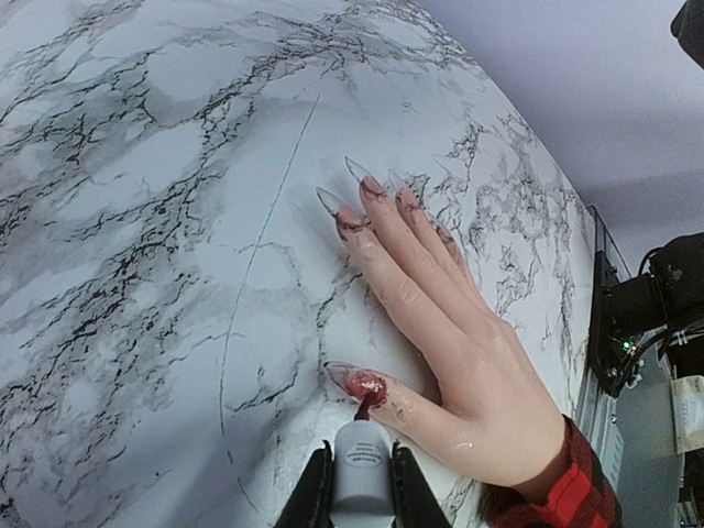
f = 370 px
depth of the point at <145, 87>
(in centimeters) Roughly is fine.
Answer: 14
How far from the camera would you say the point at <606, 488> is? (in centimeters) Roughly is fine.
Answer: 15
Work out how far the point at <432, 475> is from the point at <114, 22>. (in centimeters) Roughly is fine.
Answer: 28
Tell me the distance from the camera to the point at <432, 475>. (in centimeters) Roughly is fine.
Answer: 15
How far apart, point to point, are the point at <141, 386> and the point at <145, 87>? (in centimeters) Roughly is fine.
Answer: 13
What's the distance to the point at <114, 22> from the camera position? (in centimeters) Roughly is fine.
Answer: 14
